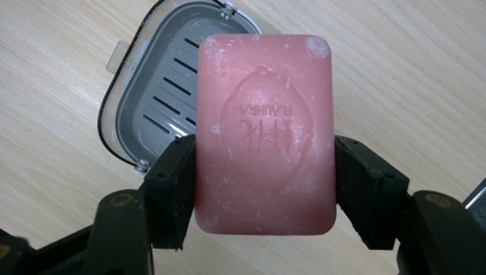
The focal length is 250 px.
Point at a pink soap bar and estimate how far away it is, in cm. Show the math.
Location: (265, 170)
Opposite edges: (265, 34), (265, 234)
Span in pixels = 234 − 34 = 200 px
Actual span ≈ 7.2 cm
Distance = focal length × actual span / span in pixels = 250 × 7.2 / 200 = 9.0 cm
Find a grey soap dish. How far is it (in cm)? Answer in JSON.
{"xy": [147, 110], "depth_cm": 18.9}
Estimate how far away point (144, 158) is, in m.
0.179
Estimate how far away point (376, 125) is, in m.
0.224
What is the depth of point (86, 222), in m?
0.234
